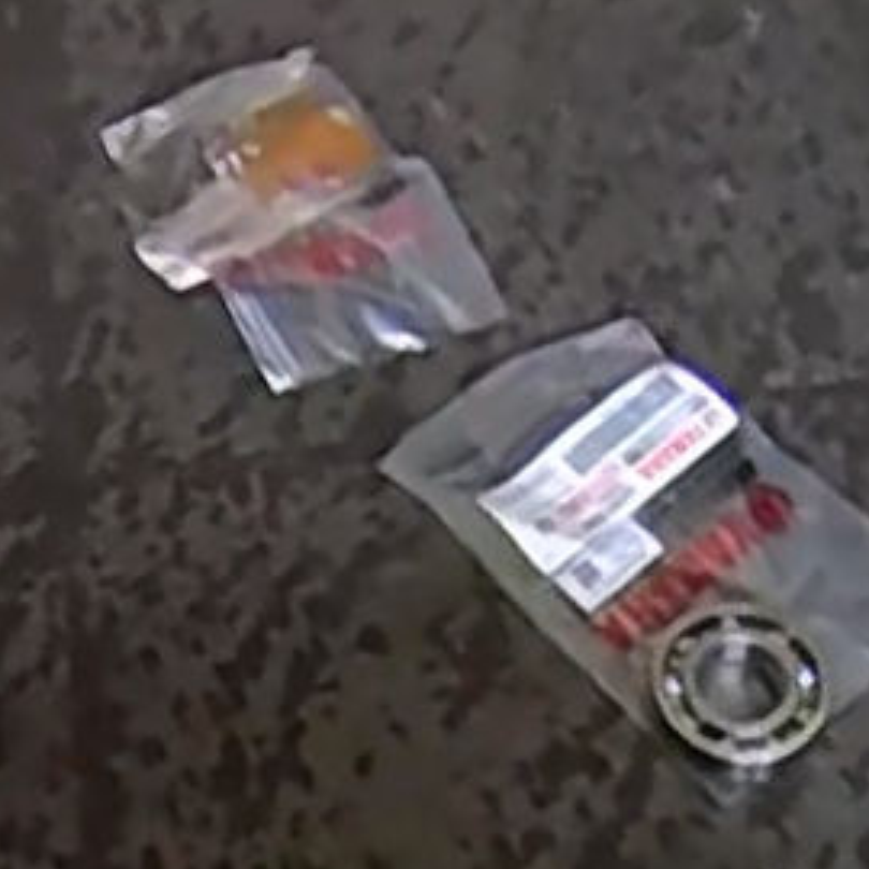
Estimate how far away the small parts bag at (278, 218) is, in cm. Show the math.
Endpoints: (217, 73), (365, 366)
Real size: about 11.3 cm
Apparent size = sqrt((365 - 217)^2 + (366 - 73)^2) = 328 px
Focal length: about 2010 px
Depth = focal length * real size / apparent size = 2010 * 11.3 / 328 = 69.2 cm
